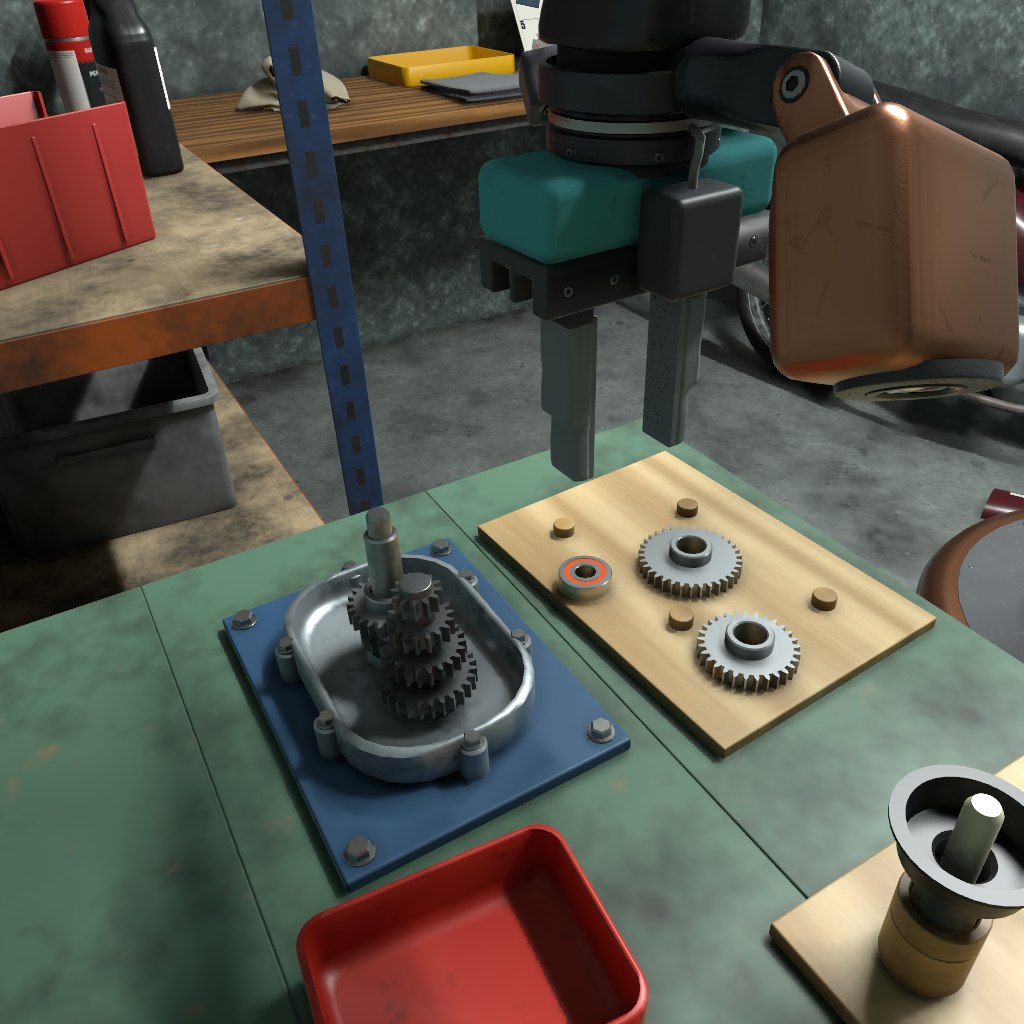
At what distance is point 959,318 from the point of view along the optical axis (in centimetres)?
21.7

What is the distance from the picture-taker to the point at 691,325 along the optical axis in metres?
0.374

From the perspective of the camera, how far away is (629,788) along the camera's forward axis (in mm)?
416

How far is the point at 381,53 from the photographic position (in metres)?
2.522

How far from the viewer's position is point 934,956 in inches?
12.25

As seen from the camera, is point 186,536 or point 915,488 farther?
point 915,488

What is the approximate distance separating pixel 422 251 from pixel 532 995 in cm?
277.2

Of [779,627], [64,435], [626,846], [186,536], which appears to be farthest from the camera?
[186,536]

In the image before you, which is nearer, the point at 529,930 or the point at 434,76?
the point at 529,930

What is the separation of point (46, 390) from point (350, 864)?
4.186ft

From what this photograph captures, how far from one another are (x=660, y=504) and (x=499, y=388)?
2.110 m

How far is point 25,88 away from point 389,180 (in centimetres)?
99.2

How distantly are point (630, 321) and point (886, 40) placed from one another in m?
1.150

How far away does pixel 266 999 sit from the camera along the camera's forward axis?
0.341 meters

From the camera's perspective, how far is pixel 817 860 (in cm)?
38.1

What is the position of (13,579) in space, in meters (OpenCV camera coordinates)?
(-0.635, 0.086, 1.115)

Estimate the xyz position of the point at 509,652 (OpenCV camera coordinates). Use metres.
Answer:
(-0.001, 0.074, 0.460)

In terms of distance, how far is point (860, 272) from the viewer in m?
0.208

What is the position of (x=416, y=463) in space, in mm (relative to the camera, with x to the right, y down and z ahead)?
(-253, -129, 2324)

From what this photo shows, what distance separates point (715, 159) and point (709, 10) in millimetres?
53

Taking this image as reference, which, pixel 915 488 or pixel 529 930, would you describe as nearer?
pixel 529 930

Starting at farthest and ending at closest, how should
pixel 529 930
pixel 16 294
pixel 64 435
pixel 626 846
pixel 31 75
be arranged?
pixel 31 75 > pixel 64 435 > pixel 16 294 > pixel 626 846 > pixel 529 930

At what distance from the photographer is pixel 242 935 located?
0.363 metres
